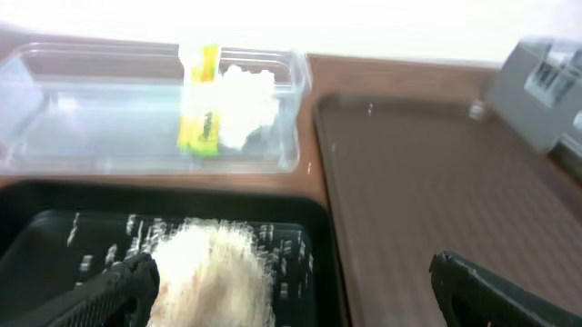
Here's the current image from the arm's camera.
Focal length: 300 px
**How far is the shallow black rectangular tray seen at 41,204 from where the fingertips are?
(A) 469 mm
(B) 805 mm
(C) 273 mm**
C

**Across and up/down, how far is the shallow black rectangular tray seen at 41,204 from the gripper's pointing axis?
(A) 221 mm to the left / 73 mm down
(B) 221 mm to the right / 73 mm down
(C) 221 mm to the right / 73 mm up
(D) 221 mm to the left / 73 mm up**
A

